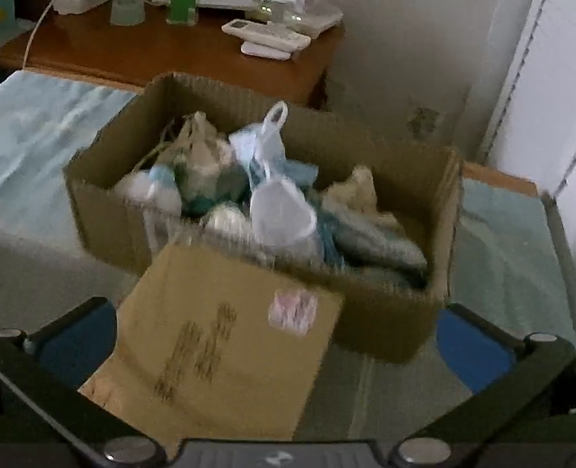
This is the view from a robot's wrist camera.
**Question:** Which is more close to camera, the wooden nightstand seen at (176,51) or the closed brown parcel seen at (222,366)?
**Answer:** the closed brown parcel

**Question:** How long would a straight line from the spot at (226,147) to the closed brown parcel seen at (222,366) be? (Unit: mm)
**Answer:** 175 millimeters

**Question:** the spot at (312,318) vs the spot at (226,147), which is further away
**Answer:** the spot at (226,147)

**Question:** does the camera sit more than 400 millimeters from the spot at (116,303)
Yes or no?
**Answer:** no

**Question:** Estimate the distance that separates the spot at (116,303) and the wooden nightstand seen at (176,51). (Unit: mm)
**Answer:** 495 millimeters

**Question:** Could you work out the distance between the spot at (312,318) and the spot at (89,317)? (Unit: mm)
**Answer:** 131 millimeters

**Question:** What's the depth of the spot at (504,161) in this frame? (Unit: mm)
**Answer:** 773 millimeters

